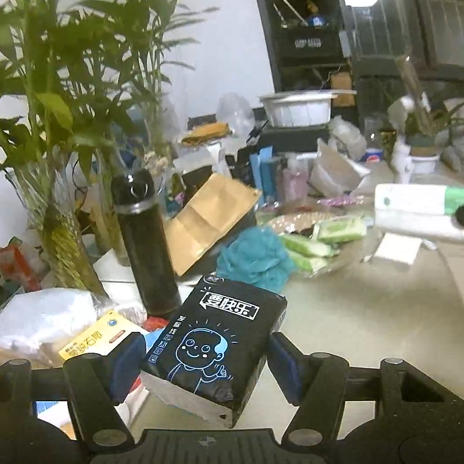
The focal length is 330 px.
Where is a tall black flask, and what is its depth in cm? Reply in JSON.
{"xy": [134, 191], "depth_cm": 43.1}
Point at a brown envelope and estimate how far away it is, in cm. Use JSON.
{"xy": [223, 200], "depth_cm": 60.2}
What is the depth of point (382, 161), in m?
1.16
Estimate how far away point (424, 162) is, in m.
1.40
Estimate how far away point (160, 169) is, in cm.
54.8
